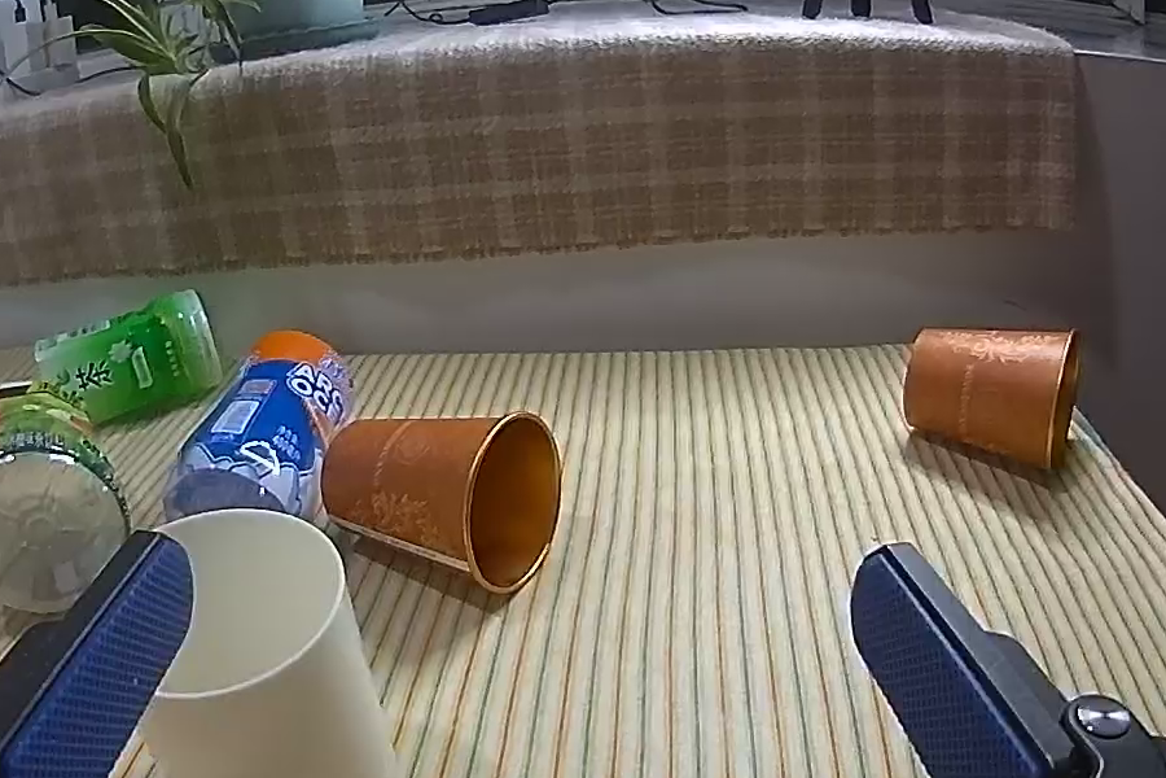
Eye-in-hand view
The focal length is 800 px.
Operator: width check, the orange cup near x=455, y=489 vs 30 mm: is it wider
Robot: yes
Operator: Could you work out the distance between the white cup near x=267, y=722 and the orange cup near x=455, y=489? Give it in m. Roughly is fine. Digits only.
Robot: 0.13
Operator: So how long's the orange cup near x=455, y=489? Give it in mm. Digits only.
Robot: 100
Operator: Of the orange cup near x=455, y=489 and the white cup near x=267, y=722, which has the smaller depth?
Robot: white cup
